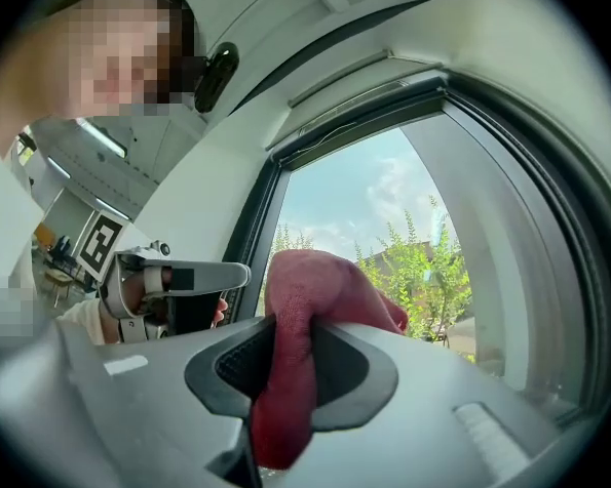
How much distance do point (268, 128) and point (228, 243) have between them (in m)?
0.63

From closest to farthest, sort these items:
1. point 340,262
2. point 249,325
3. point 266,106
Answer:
point 249,325
point 340,262
point 266,106

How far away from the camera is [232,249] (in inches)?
16.47

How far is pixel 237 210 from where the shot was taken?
0.46 meters

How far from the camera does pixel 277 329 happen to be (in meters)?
0.09

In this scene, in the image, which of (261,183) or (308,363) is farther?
(261,183)

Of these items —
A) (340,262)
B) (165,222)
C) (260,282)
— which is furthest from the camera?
(260,282)

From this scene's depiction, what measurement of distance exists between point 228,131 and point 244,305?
0.60 meters

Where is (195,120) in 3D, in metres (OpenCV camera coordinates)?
(-1.177, -1.344, 1.181)

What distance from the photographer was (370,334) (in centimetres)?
7.0

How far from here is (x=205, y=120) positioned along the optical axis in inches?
49.42

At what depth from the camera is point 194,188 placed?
0.35m

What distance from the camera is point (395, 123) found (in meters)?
0.41

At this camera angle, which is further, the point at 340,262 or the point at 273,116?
the point at 273,116

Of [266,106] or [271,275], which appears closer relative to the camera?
[271,275]

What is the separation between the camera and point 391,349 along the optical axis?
0.06 m

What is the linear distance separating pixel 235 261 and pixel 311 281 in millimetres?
368

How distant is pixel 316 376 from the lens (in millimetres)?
85

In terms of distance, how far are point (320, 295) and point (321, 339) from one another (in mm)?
28

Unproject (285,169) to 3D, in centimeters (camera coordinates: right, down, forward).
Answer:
(-8.4, -32.7, 63.7)

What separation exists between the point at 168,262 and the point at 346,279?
0.15m

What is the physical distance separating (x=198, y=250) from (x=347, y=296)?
379 mm

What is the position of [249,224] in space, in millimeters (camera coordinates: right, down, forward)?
(-178, -63, 469)
